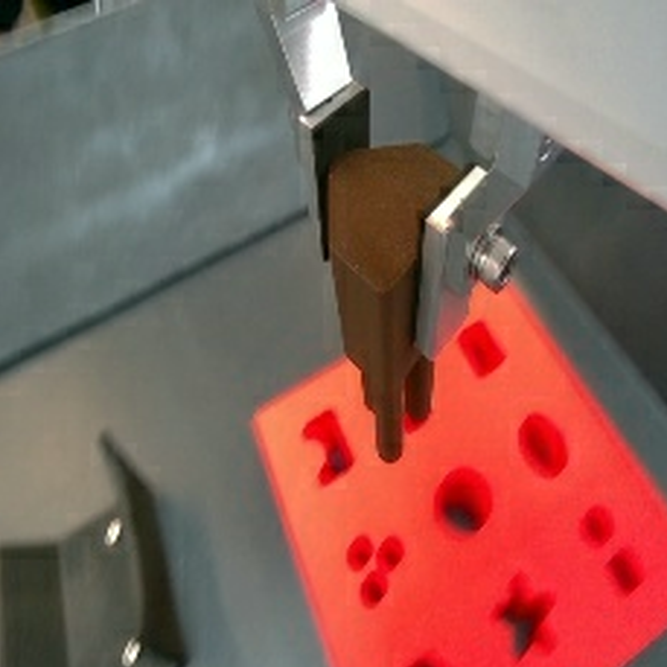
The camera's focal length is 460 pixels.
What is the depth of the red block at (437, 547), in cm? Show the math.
True size ~ 22.8 cm
Edges: (321, 628), (613, 426)
Apparent size = sqrt((613 - 321)**2 + (628 - 426)**2) = 355 px
Depth = focal length * true size / apparent size = 460 * 22.8 / 355 = 29.5 cm
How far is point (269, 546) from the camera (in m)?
0.356
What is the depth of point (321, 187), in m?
0.132
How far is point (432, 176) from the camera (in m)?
0.120
